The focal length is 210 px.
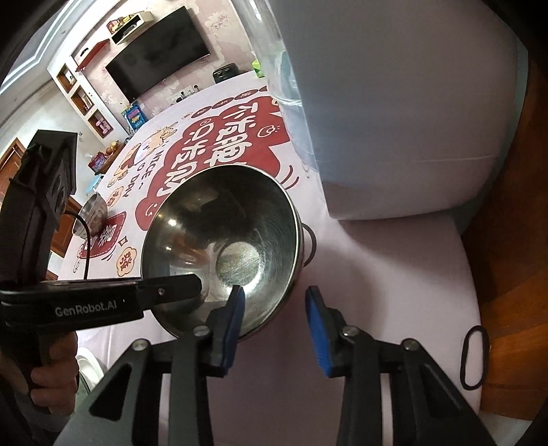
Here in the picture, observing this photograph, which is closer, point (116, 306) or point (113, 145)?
point (116, 306)

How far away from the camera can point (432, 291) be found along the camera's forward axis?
12.5 centimetres

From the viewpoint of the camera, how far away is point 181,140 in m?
0.41

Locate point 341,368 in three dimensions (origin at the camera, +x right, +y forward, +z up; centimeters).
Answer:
(2.4, 6.3, -4.8)

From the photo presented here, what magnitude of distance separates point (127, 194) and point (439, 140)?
0.51 meters

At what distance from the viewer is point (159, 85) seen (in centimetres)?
151.9

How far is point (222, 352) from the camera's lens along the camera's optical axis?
2.67 inches

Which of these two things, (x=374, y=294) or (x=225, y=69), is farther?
(x=225, y=69)

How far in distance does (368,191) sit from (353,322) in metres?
0.09

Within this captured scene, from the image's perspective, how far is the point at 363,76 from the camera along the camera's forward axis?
6.1 cm

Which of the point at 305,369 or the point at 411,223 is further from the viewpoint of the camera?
the point at 411,223

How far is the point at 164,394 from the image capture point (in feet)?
0.45

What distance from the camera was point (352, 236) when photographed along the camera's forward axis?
0.564ft

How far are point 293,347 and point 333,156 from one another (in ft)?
0.43

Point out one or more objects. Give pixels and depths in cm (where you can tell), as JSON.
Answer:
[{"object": "bowl", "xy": [226, 240], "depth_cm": 17.3}, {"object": "black elastic band", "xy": [474, 357]}]

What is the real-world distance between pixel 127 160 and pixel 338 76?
2.274 ft

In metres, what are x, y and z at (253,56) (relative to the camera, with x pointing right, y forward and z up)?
(-0.192, 1.347, 1.590)

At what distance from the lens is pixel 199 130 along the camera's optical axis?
15.76 inches
